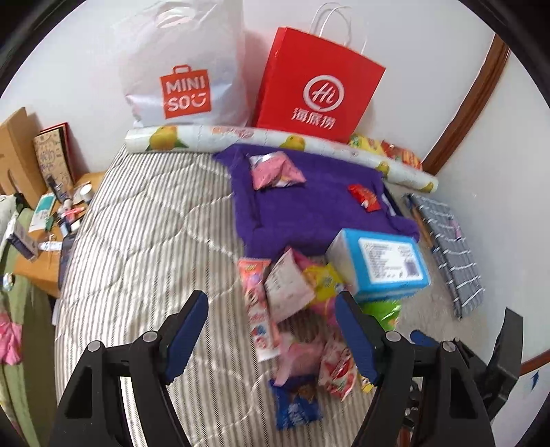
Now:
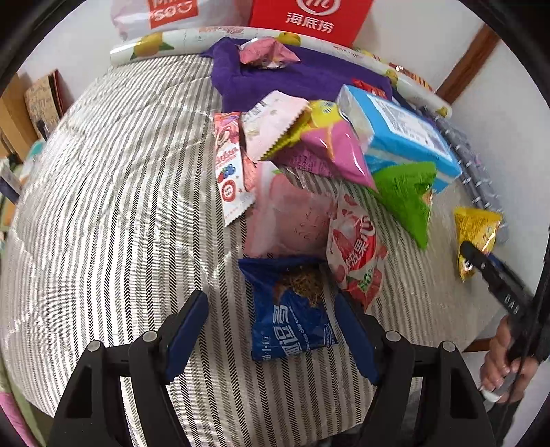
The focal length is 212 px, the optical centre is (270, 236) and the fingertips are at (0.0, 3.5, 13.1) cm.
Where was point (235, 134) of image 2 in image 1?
[262, 299]
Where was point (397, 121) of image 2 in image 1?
[379, 264]
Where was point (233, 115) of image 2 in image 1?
[256, 269]
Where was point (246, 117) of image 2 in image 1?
[269, 287]
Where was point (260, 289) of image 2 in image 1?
[281, 396]
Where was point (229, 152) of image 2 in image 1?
[260, 315]
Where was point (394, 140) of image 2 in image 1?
[373, 288]
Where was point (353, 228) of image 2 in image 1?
[336, 357]
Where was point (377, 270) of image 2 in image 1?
[351, 374]
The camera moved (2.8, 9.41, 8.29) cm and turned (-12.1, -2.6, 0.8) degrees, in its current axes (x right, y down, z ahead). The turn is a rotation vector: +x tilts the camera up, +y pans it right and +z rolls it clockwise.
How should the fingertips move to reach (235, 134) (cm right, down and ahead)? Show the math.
Match in image 1: (262, 299)
Lens distortion: too large to triangulate
Depth ≈ 14.0 cm
Right of the camera ≈ -2.5 cm
Down from the camera ≈ -7.4 cm
Offset = (right, down, depth) − fingertips = (-2.5, -7.4, 14.0) − (0.0, 3.5, 13.1) = (-2.5, -10.9, 0.9) cm
Between the fingers? no
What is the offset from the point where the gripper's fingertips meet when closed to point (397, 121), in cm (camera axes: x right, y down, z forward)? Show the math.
Match in image 1: (379, 264)
Lens distortion: too large to triangulate
Depth ≈ 15.5 cm
Right of the camera ≈ 12.3 cm
Down from the camera ≈ -11.2 cm
Offset = (right, down, depth) − fingertips = (12.3, -11.2, 15.5) − (0.0, 3.5, 13.1) = (12.3, -14.7, 2.4) cm
Between the fingers? no
